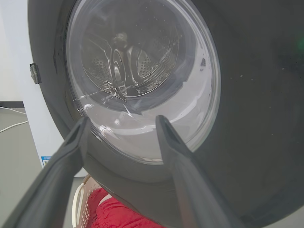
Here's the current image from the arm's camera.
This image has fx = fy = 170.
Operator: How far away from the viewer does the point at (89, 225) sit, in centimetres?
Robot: ~45 centimetres
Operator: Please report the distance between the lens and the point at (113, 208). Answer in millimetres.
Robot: ~457 millimetres
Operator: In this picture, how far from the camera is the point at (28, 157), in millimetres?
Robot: ~681 millimetres
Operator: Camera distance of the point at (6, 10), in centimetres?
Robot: ~30 centimetres
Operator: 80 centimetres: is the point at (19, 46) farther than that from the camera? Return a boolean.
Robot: false
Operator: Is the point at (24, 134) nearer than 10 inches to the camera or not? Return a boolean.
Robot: false
